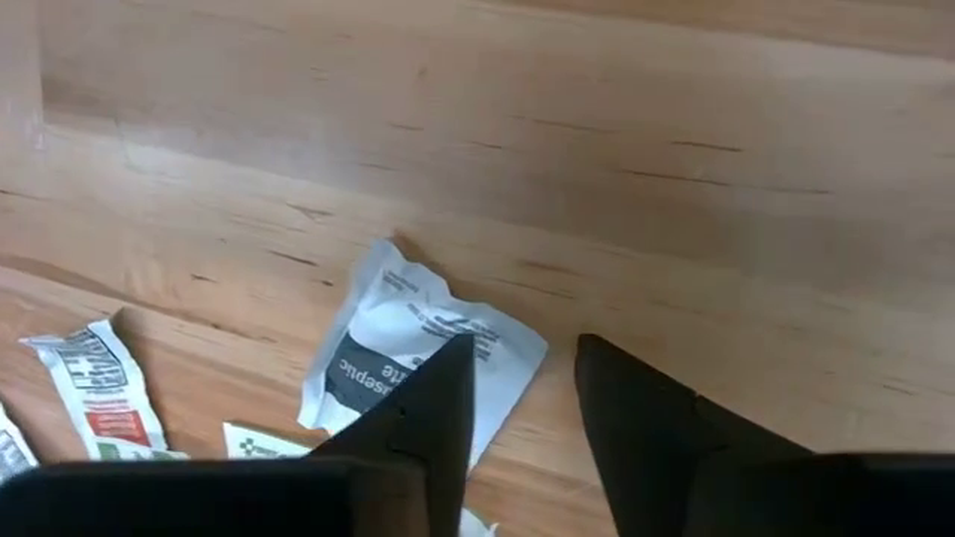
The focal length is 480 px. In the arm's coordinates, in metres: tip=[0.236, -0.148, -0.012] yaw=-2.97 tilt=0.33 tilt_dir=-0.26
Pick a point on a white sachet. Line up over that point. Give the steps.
White sachet: pixel (406, 351)
Going straight down, the gripper lands at: (534, 351)
Offset right in the image ≈ -0.030 m
Offset up in the image ≈ -0.002 m
Image right, in the arm's axes = (cos(yaw), sin(yaw)) = (cos(-2.97), sin(-2.97)) = (-0.985, -0.171)
Image up, in the arm's axes = (-sin(yaw), cos(yaw)) = (0.171, -0.985)
Move = offset right × image right + offset up × image up = -0.030 × (-0.985, -0.171) + (-0.002) × (0.171, -0.985) = (0.029, 0.007) m
New position = tip + move = (0.236, -0.148) + (0.029, 0.007) = (0.265, -0.141) m
Distance to move = √(0.029² + 0.007²) = 0.030 m
Already lined up (within 0.02 m)? 0.030 ≥ 0.02, so no
